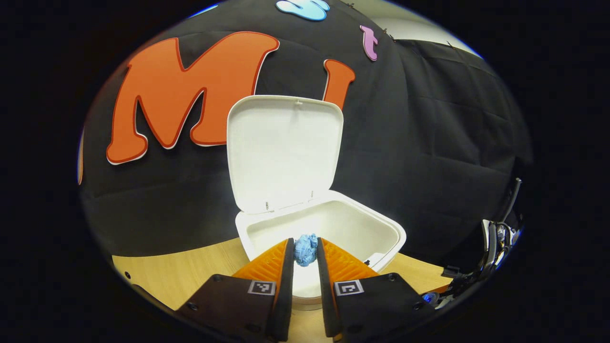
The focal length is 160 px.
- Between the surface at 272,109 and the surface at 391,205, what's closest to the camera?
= surface at 272,109
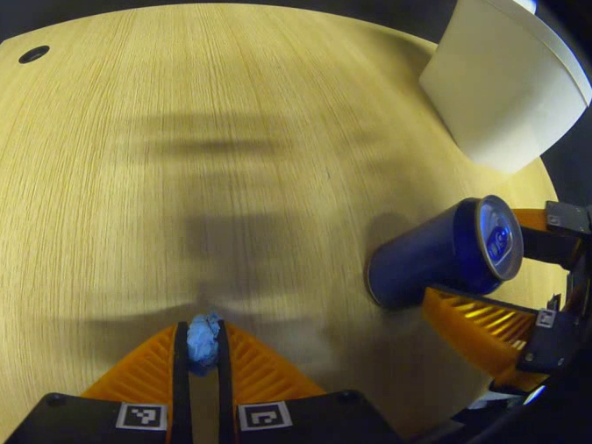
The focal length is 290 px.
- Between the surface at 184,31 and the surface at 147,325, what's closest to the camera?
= surface at 147,325
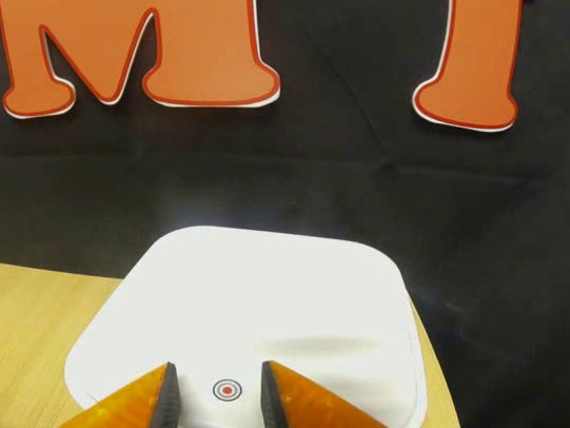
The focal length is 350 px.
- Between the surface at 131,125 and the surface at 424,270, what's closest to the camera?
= surface at 131,125
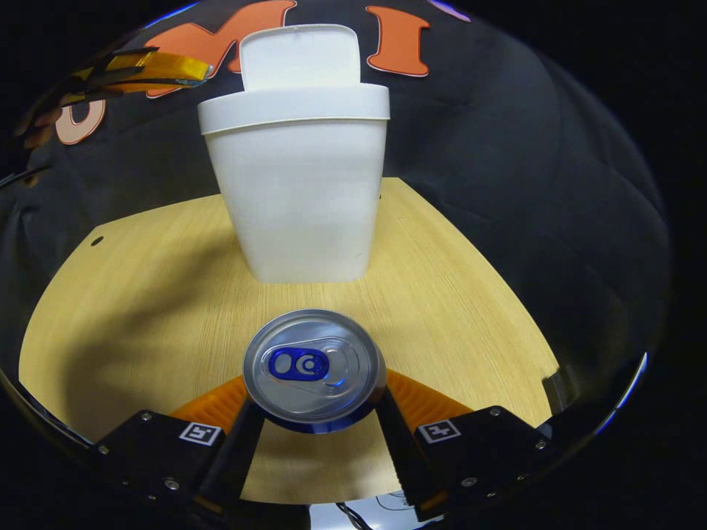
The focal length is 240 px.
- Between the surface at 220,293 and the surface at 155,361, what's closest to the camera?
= surface at 155,361
